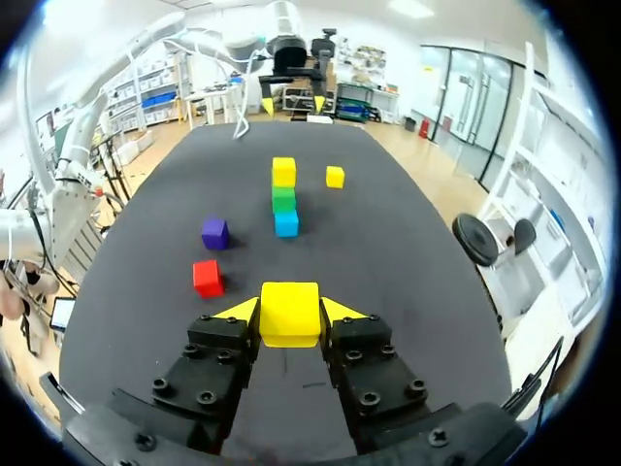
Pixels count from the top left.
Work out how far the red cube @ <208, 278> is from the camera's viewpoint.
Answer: roughly 0.20m
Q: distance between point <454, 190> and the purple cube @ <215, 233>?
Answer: roughly 2.80m
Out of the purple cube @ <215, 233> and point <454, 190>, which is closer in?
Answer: the purple cube @ <215, 233>
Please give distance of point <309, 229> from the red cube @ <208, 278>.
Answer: roughly 0.16m
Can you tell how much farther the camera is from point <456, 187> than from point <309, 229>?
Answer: roughly 1.78m
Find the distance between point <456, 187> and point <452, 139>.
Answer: roughly 1.80m
